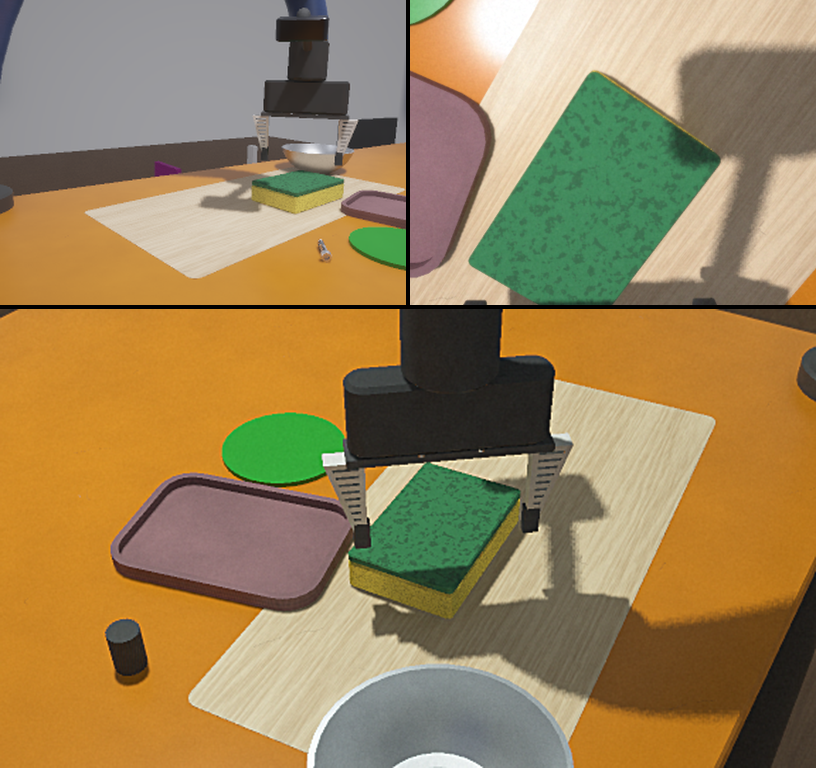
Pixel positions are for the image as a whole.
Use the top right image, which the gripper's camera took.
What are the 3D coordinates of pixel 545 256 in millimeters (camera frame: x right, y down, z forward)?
(-33, 51, 189)

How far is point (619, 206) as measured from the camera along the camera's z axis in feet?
0.602

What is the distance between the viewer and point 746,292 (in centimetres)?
22.8

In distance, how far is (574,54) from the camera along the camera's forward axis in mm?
193

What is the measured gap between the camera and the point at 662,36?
19.2 centimetres

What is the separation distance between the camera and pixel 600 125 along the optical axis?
174 mm

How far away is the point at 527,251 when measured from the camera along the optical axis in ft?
0.617

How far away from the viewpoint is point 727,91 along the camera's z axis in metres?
0.199

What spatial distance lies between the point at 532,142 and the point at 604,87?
56 mm

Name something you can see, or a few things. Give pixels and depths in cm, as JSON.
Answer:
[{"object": "sponge", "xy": [593, 203], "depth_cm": 18.3}]

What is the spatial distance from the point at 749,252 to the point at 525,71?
0.159m

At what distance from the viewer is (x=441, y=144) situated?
0.200 m

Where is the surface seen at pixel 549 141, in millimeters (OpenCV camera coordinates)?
(-29, -5, 175)
